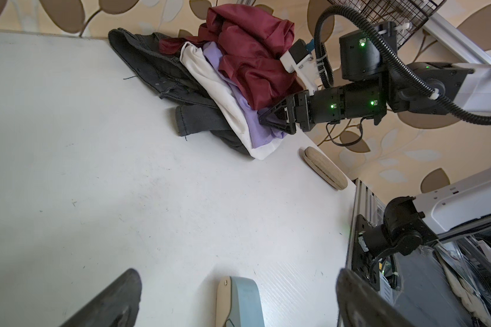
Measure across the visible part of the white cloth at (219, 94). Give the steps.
Physical size ≈ 27.5 cm
Endpoints: (181, 52), (271, 152)
Size in pixels = √((271 - 181)² + (152 - 52)²) = 135 px
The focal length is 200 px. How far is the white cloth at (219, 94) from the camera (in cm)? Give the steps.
Distance = focal length × physical size / size in pixels = 200 × 27.5 / 135 = 40.7 cm
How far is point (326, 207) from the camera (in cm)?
51.2
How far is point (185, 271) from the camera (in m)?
0.255
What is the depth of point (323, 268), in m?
0.384
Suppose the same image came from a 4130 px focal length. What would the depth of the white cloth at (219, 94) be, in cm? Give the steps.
Distance = focal length × physical size / size in pixels = 4130 × 27.5 / 135 = 841.3 cm
